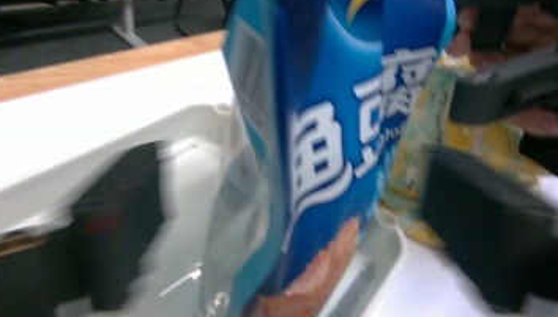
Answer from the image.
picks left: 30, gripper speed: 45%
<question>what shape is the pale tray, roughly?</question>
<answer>It looks like a shallow rectangle with rounded corners.</answer>
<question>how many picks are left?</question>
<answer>30 picks</answer>
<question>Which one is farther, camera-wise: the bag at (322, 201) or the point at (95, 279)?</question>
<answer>bag at (322, 201)</answer>
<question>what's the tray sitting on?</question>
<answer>A white tabletop.</answer>
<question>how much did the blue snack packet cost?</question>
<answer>Can't tell from the photo.</answer>
